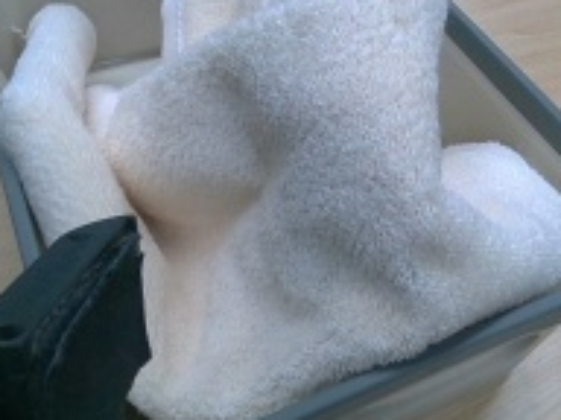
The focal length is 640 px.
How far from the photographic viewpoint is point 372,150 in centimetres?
15.2

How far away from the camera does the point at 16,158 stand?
0.197 m

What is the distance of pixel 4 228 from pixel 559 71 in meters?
0.338

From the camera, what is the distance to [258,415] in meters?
0.171

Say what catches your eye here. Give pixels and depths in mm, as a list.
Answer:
- towel (319,161): 159 mm
- grey basket (553,161): 241 mm

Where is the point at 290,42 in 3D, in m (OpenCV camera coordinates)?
(0.003, -0.043, 0.164)

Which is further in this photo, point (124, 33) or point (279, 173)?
point (124, 33)

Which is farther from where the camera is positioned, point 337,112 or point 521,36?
point 521,36

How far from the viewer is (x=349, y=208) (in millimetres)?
157

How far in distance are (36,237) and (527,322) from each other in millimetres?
146

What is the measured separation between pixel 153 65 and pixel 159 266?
0.618ft

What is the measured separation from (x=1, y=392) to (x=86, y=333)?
0.043 feet

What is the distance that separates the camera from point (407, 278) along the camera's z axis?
6.19 inches

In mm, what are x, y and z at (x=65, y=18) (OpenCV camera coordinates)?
(-93, -83, 279)

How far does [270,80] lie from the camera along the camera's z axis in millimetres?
167

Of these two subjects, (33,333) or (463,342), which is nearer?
(33,333)

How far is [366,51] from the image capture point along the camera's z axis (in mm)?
156

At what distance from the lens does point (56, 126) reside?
0.198 metres
